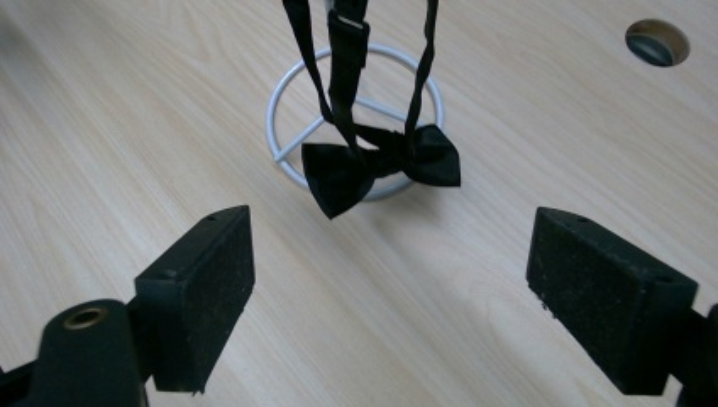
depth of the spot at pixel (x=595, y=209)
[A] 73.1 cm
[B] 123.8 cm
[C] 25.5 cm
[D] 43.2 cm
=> [C] 25.5 cm
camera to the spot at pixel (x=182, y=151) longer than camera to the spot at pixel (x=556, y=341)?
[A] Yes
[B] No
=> [A] Yes
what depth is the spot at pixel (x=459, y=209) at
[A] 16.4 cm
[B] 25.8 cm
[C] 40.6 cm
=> [B] 25.8 cm
